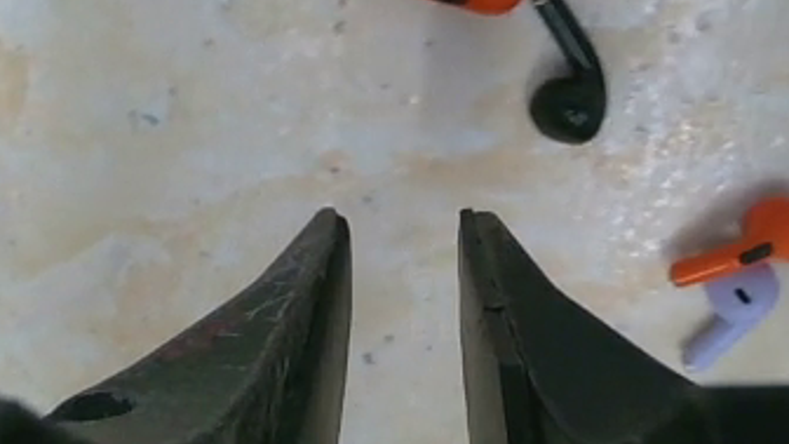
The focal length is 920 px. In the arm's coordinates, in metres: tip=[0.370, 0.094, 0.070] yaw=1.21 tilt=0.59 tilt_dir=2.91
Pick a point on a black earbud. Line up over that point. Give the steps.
Black earbud: at (569, 104)
Going straight down, the gripper lands at: (432, 122)
Offset right in the image ≈ 0.029 m
Offset up in the image ≈ 0.006 m
Image right, in the arm's axes = (cos(yaw), sin(yaw)) = (cos(1.21), sin(1.21)) = (0.353, 0.936)
Image up, in the arm's axes = (-sin(yaw), cos(yaw)) = (-0.936, 0.353)
Move = offset right × image right + offset up × image up = 0.029 × (0.353, 0.936) + 0.006 × (-0.936, 0.353) = (0.005, 0.029) m
New position = tip + move = (0.370, 0.094) + (0.005, 0.029) = (0.375, 0.123) m
Length of the move = √(0.005² + 0.029²) = 0.029 m
Lined up already (within 0.02 m)? 0.029 ≥ 0.02, so no
